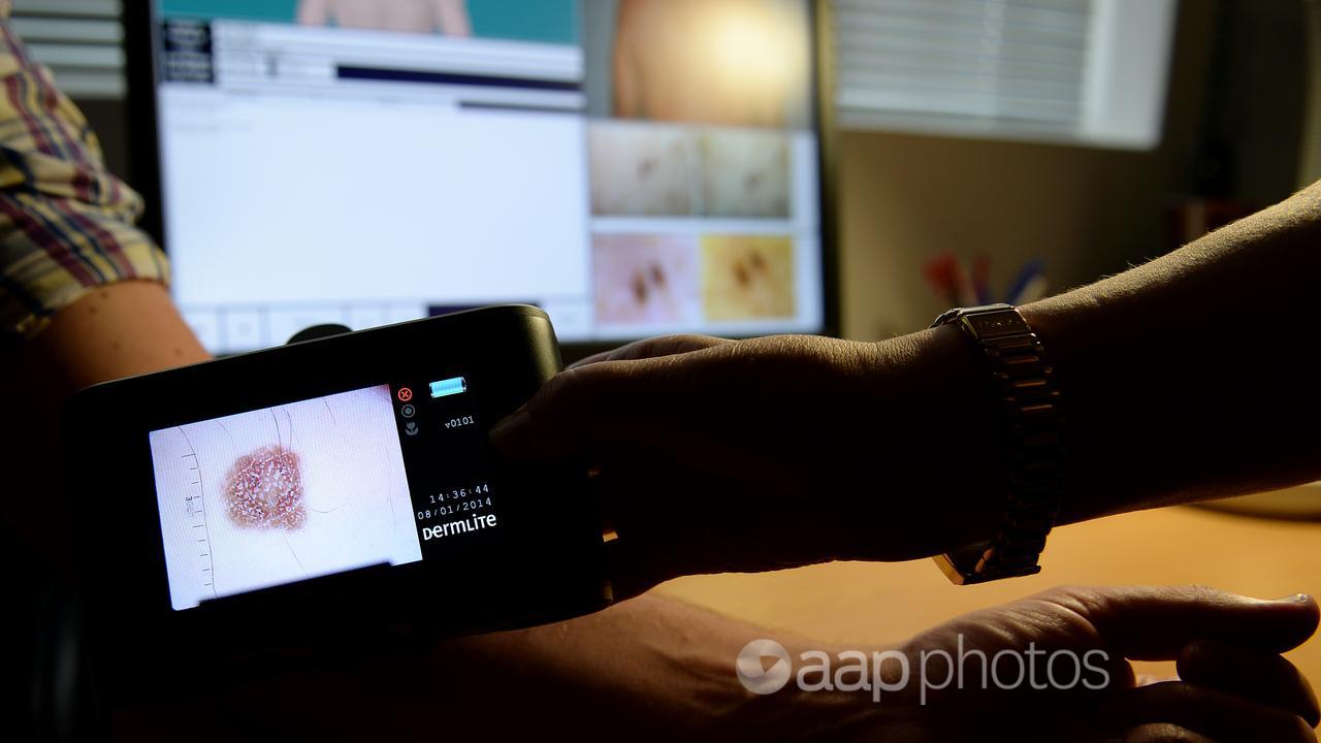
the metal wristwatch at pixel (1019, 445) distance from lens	23.5 centimeters
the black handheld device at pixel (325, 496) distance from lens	25.0 centimeters
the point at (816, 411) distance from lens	23.7 centimeters
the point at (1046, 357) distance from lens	24.6 centimeters
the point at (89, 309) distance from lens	36.5 centimeters
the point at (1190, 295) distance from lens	24.4 centimeters
